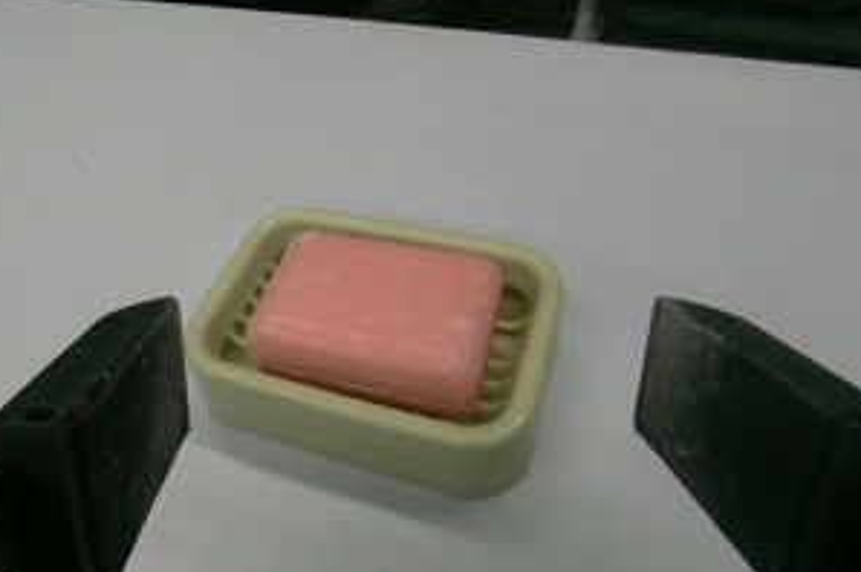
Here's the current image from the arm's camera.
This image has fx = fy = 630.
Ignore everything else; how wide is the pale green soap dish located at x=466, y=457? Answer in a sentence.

To fit around the pale green soap dish located at x=466, y=457, the fingers should spread 12.0 centimetres.

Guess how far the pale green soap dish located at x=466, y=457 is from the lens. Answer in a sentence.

The pale green soap dish located at x=466, y=457 lies at roughly 18.6 centimetres from the camera.

